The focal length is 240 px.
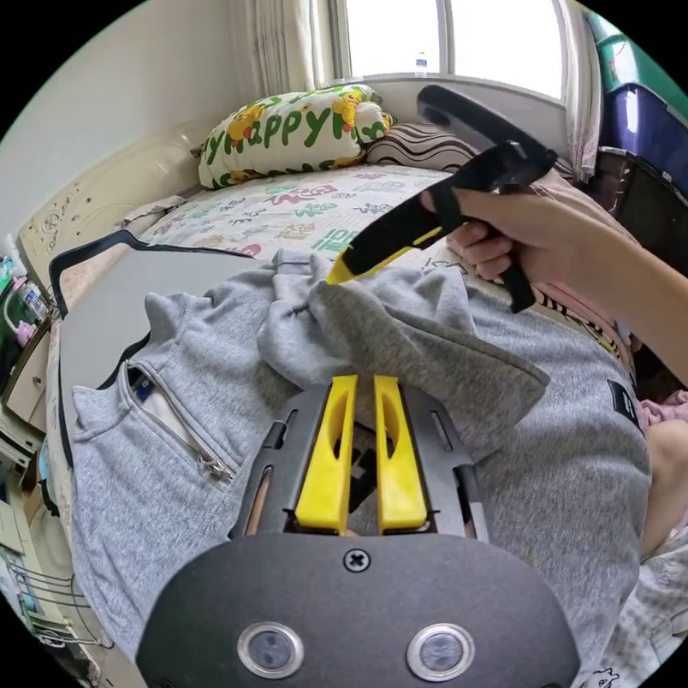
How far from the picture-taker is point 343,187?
727 mm

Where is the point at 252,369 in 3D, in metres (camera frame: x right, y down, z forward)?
(-0.094, 0.024, 0.238)

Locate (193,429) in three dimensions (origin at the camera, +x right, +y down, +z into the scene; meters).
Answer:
(-0.146, 0.077, 0.198)

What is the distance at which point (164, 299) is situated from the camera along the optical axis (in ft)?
0.982

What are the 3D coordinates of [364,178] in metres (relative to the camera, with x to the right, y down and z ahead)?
(0.068, -0.647, 0.821)

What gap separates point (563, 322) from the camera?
0.264 meters

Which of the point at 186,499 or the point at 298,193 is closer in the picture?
the point at 186,499

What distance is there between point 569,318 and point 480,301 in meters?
0.178

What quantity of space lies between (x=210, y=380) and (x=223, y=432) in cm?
6.9

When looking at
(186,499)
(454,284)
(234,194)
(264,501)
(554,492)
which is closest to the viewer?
(264,501)

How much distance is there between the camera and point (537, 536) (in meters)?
0.099

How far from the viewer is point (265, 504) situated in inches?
2.37

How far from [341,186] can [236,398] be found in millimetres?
807

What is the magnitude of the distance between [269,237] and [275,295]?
0.266 meters

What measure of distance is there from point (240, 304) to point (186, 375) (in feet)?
0.392

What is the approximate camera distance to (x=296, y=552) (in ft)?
0.140

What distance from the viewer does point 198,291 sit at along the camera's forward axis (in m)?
0.381

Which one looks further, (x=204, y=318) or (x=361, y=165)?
(x=361, y=165)

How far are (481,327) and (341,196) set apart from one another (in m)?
0.607

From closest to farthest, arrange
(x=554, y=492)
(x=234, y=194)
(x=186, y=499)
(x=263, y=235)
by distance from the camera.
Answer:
(x=554, y=492) → (x=186, y=499) → (x=263, y=235) → (x=234, y=194)

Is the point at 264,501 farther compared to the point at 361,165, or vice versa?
the point at 361,165

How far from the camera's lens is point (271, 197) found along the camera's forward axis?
0.768 m

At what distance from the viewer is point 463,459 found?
7.0cm
